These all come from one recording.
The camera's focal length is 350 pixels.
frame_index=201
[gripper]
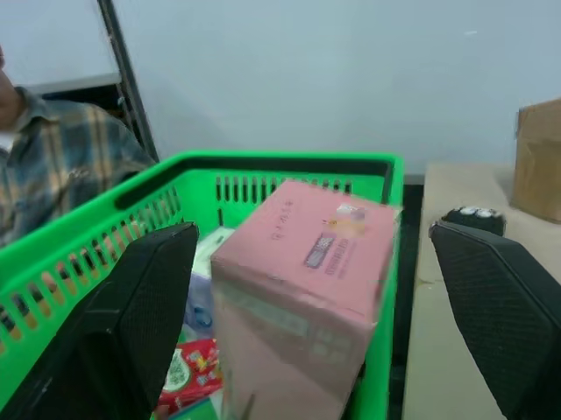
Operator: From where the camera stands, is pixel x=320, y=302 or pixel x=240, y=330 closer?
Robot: Pixel x=320, y=302, it seems.
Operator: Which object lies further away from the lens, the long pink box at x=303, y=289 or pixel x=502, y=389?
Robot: My answer is the long pink box at x=303, y=289.
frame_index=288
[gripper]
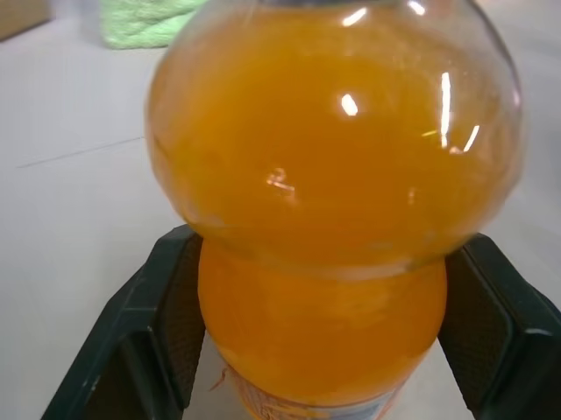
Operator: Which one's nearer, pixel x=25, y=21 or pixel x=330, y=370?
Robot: Pixel x=330, y=370, I think.
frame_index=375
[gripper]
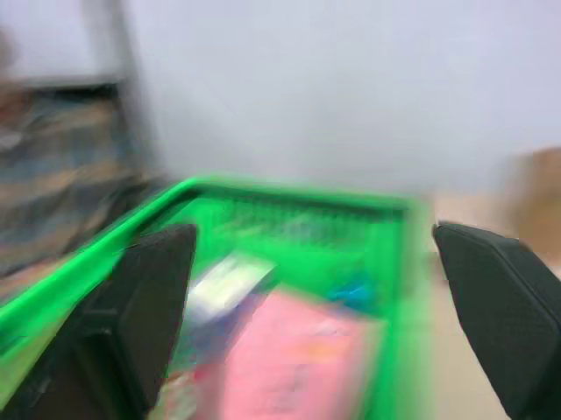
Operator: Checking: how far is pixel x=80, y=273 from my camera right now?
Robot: Its depth is about 0.273 m.
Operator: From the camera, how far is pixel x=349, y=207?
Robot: 0.340 m.
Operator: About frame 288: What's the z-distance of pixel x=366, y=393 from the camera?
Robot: Looks like 0.065 m.
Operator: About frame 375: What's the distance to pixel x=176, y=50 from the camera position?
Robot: Roughly 0.792 m.
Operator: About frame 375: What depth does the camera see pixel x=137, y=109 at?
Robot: Approximately 0.858 m.
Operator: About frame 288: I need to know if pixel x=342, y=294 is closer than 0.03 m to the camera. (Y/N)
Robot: N
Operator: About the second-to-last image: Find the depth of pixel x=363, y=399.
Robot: Pixel x=363, y=399 sits about 0.067 m away.
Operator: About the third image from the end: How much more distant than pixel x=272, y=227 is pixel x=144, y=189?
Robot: That's about 0.221 m.
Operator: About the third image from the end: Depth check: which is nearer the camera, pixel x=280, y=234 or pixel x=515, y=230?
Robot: The nearer one is pixel x=280, y=234.
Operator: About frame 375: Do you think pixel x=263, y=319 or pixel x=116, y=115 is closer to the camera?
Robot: Looks like pixel x=263, y=319.
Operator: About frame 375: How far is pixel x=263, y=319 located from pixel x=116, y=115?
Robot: My estimate is 0.799 m.
